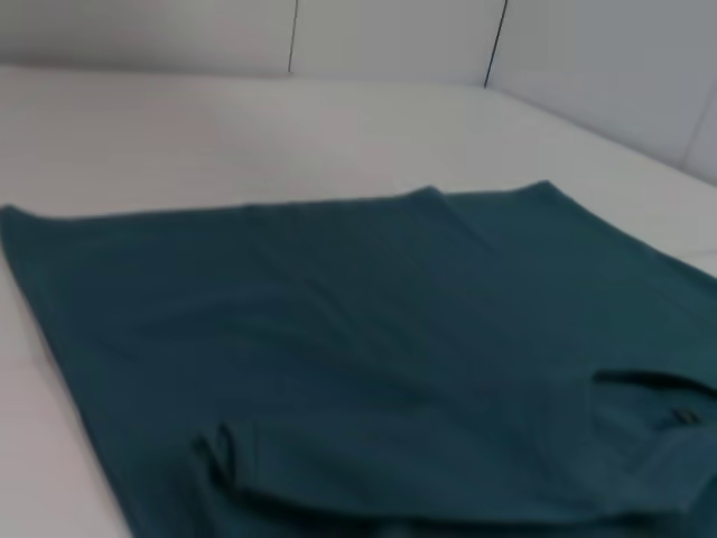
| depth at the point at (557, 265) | 57 cm |
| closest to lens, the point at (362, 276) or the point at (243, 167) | the point at (362, 276) |
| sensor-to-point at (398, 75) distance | 111 cm |
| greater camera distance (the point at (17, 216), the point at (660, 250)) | the point at (660, 250) |
